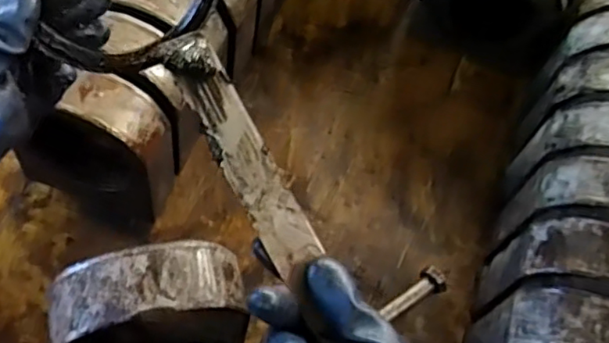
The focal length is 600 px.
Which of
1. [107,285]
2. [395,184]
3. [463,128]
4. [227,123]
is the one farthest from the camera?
[463,128]

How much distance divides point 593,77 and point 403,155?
1.032 feet

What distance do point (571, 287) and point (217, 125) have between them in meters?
0.54

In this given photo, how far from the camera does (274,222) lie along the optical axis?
1.309ft

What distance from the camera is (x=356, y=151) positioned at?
1.07 meters

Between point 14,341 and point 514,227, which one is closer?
point 14,341

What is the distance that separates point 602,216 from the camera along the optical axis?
2.617 feet

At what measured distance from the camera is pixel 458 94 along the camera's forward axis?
3.901 feet

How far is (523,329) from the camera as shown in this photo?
0.75m

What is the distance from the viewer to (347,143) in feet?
3.55

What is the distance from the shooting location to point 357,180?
1044 mm

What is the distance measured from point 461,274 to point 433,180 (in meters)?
0.17

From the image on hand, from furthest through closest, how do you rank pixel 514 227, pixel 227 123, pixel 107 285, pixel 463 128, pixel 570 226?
pixel 463 128
pixel 514 227
pixel 570 226
pixel 107 285
pixel 227 123

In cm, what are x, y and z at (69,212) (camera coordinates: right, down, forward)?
(-37.2, 6.6, 92.7)

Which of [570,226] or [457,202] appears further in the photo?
[457,202]

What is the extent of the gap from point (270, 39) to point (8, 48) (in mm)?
833

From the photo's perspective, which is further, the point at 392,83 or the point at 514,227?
the point at 392,83

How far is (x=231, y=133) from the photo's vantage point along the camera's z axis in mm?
404

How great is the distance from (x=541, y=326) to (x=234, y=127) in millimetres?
502

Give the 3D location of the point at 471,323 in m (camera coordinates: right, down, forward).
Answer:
(0.246, 0.226, 0.944)

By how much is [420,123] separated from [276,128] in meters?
0.27

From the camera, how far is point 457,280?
975 mm

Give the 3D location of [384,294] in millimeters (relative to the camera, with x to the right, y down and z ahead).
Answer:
(119, 186, 946)
